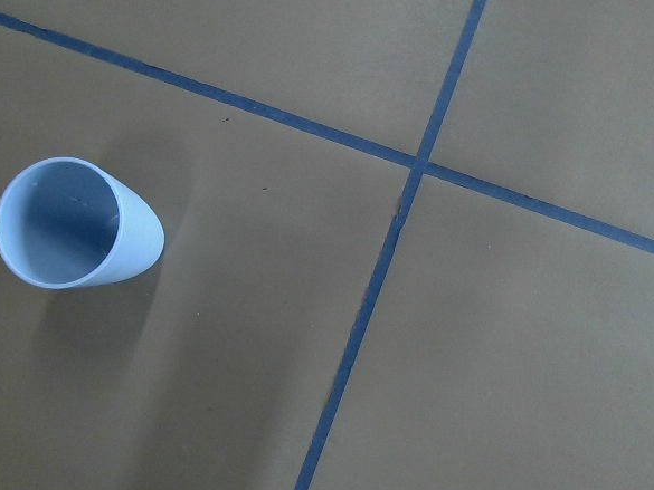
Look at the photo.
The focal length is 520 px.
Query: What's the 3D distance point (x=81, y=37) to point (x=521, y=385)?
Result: 45.0 centimeters
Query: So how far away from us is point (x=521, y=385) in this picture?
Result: 38.9 centimeters
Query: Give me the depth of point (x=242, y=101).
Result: 42.0 centimeters
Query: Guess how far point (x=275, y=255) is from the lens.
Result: 40.6 centimeters
